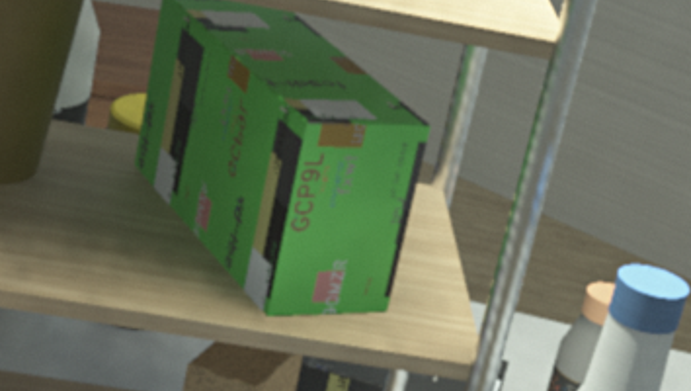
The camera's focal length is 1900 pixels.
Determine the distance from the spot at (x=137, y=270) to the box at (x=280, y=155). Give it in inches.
3.5
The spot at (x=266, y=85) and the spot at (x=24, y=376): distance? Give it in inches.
11.9
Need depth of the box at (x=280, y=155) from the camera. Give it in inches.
32.6
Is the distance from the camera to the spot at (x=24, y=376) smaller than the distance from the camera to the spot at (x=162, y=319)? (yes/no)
No.
